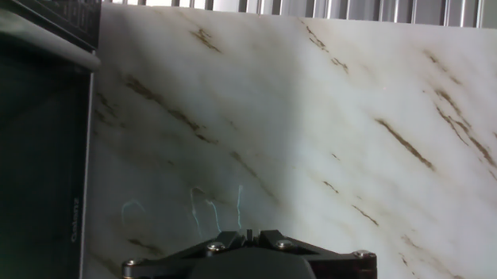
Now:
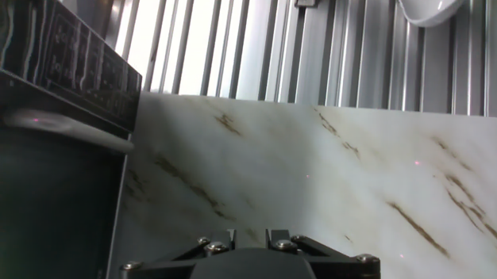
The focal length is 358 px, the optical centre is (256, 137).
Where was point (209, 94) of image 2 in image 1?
[182, 5]
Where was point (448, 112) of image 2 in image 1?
[441, 22]
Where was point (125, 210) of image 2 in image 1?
[97, 137]
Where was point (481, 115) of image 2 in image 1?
[474, 25]
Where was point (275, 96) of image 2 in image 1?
[257, 7]
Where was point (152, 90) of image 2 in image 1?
[115, 1]
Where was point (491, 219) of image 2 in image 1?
[476, 133]
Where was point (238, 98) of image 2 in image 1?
[216, 10]
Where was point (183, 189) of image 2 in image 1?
[159, 112]
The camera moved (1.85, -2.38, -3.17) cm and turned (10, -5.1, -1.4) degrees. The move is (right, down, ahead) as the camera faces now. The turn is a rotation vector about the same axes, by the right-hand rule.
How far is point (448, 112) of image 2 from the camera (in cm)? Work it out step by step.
Match in image 1: (441, 22)
Lens distortion: small
Without the rotation = (441, 22) rotated by (-10, 5.1, 1.4) degrees = (477, 89)
Shift in x = 477 - 448 = 29 px
Pixels from centre = 477 - 256 = 221 px
Depth = (focal length · move right - pixels from centre · move ahead) / shift = (358 · 1.85 - 221 · (-3.17)) / 29 = (662.3 - (-700.57)) / 29 = 1362.87 / 29 = 47.0 cm
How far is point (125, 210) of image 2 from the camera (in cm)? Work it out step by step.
Match in image 1: (97, 137)
Lens distortion: small
Without the rotation = (97, 137) rotated by (-10, 5.1, 1.4) degrees = (131, 196)
Shift in y = 196 - 210 = -14 px
Pixels from centre = 196 - 137 = 59 px
Depth = (focal length · move down - pixels from centre · move ahead) / shift = (358 · (-2.38) - 59 · (-3.17)) / (-14) = (-852.04 - (-187.03)) / (-14) = -665.01 / (-14) = 47.5 cm
